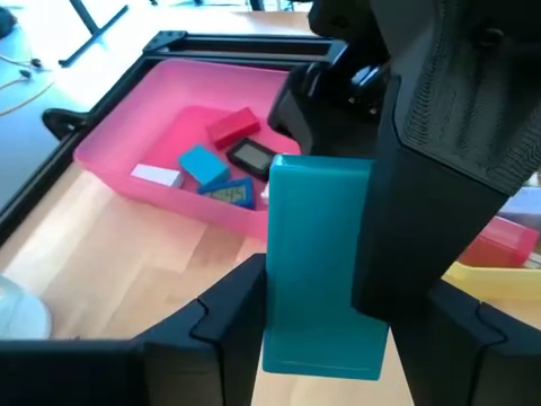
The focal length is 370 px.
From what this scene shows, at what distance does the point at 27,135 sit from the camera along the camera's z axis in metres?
2.12

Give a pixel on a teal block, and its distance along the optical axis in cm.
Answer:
[316, 259], 9.1 cm

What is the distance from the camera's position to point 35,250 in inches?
16.79

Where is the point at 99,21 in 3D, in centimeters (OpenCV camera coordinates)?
(-126.7, -134.6, 278.1)

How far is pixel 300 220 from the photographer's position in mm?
88

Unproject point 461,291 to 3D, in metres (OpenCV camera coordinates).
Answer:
(0.042, 0.019, 0.077)

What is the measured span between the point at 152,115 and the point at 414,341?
0.47m

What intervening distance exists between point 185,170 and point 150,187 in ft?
0.27

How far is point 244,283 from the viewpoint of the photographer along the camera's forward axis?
84 mm

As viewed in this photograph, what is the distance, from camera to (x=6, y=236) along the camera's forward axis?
44.8cm

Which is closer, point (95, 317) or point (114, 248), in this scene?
point (95, 317)

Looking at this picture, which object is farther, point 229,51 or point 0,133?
point 0,133

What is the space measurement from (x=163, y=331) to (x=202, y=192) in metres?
0.35

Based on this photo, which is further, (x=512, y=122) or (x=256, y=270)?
(x=256, y=270)

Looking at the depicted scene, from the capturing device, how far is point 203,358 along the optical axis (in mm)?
52

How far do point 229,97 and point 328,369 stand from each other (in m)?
0.43

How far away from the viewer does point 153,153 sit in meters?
0.48

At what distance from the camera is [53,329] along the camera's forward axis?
0.36 metres
